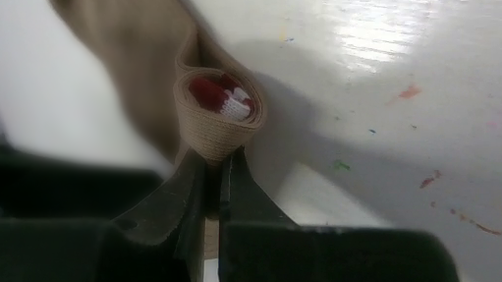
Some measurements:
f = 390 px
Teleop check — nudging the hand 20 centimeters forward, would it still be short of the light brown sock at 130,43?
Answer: No.
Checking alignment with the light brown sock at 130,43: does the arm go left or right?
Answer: Left.
